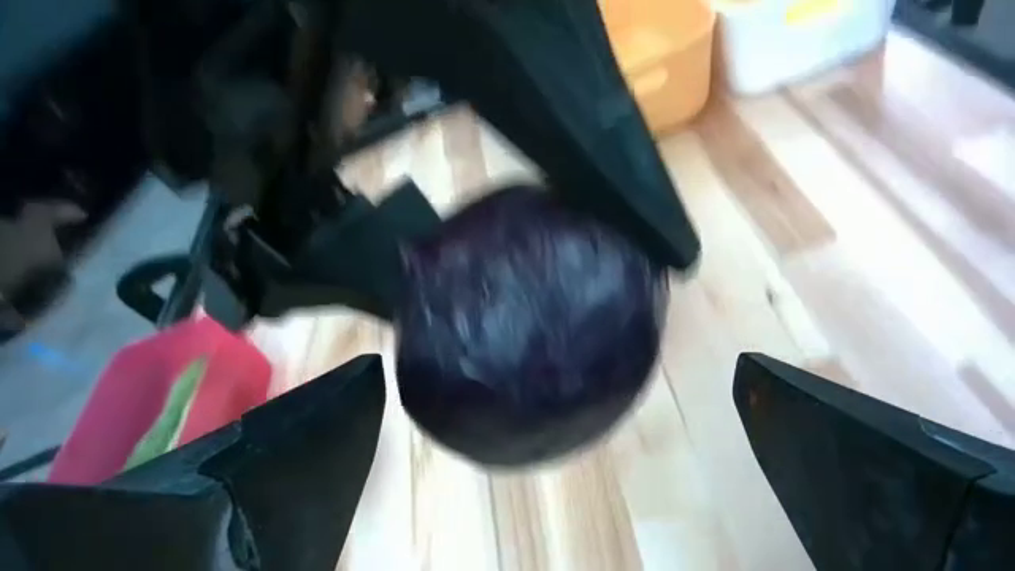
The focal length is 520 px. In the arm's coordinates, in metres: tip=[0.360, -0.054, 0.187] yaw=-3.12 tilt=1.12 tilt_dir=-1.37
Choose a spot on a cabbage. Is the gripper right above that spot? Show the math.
Cabbage: at (532, 324)
Where the gripper would land: (560, 380)
Error right in the picture ~ 0.003 m
Error up in the picture ~ -0.005 m (as if seen from straight overhead; perspective puts the point's pixel above the landing spot)
Picture right, in the arm's axes = (cos(yaw), sin(yaw)) = (cos(-3.12), sin(-3.12)) = (-1.000, -0.022)
Picture up, in the arm's axes = (-sin(yaw), cos(yaw)) = (0.022, -1.000)
Move = error right * picture right + error up * picture up = 0.003 * (-1.000, -0.022) + (-0.005) * (0.022, -1.000) = (-0.003, 0.005) m
Target = tip + move = (0.360, -0.054) + (-0.003, 0.005) = (0.357, -0.049) m
Distance to move = sqrt((-0.003)**2 + 0.005**2) = 0.006 m
Lined up (within 0.02 m)? 0.006 < 0.02, so yes
